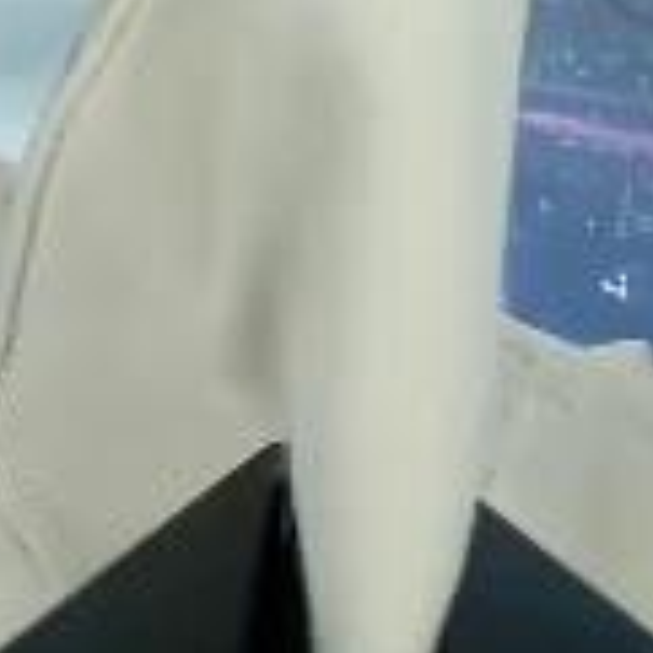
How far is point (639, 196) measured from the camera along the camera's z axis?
597mm

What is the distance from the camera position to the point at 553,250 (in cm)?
56.3

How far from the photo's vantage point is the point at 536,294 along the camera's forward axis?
0.543 meters

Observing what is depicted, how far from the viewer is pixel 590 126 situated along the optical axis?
2.079 ft

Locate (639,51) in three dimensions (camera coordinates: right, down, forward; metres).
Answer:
(0.173, -0.153, 0.688)

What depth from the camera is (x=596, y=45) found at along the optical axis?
2.254 ft

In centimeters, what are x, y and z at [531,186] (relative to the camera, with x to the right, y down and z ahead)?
(9.8, -6.7, 59.4)

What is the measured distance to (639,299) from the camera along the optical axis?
1.788 feet

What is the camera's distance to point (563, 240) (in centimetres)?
57.0

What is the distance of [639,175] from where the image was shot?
1.998 ft

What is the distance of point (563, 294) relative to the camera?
1.786 ft
